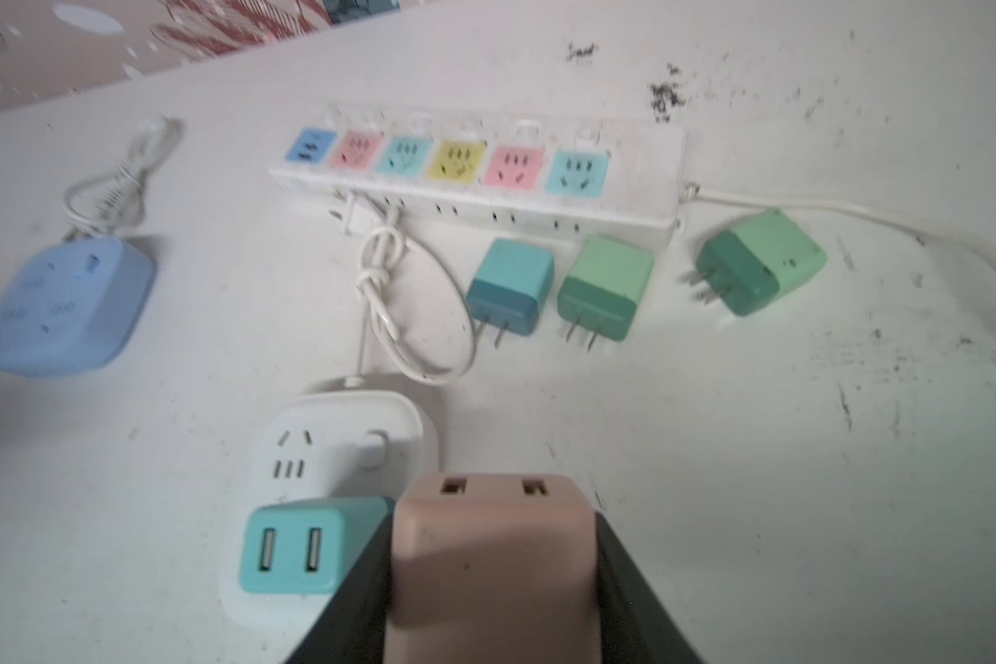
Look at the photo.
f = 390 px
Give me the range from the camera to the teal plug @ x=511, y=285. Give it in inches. Around 8.9 inches.
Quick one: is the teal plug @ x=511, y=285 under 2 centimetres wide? No
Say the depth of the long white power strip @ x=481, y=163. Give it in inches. It's 10.5 inches away.
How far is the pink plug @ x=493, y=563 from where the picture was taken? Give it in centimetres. It's about 7.6 centimetres away.
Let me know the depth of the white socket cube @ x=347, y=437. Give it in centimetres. Approximately 20.1 centimetres.
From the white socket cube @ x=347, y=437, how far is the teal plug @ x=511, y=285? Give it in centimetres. My estimate is 11.5 centimetres.
